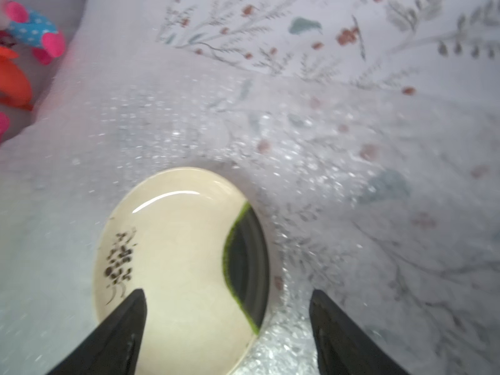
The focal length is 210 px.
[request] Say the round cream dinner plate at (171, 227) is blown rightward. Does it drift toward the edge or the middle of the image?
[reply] The middle
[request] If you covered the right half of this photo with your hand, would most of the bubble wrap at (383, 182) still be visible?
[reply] No
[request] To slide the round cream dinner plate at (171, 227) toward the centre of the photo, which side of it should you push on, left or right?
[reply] Left
